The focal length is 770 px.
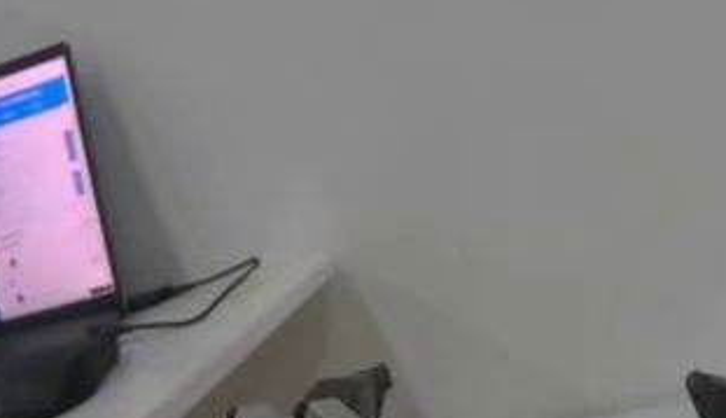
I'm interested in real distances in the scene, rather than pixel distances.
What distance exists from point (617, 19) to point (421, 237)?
250 millimetres

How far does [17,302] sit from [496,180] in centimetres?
45.3

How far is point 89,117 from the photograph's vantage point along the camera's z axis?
30.23 inches

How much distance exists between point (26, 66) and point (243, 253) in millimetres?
251

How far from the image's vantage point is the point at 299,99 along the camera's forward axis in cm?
68.7

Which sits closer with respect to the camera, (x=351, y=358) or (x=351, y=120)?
(x=351, y=120)

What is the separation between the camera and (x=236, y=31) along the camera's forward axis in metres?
0.691

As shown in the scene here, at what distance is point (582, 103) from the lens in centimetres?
60.2

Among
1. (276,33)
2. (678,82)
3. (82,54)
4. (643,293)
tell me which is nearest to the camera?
(678,82)

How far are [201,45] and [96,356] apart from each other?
28.2 centimetres

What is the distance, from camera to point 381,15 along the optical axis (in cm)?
64.2

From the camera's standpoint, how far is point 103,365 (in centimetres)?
57.1

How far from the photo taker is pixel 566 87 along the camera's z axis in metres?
0.603

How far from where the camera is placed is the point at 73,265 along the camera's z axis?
74.5cm

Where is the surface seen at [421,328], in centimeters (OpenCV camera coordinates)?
(5.6, 10.8, 70.5)

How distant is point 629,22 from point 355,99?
238mm

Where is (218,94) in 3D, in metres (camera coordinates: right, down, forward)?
(-0.123, -0.102, 0.713)

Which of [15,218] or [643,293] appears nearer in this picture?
[643,293]

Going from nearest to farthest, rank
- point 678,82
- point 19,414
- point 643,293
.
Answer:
1. point 19,414
2. point 678,82
3. point 643,293

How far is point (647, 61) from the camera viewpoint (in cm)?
57.5

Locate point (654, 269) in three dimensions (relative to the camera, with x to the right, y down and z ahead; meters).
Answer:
(0.245, 0.051, 0.614)

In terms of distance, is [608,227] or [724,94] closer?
[724,94]

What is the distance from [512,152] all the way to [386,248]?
0.145 m
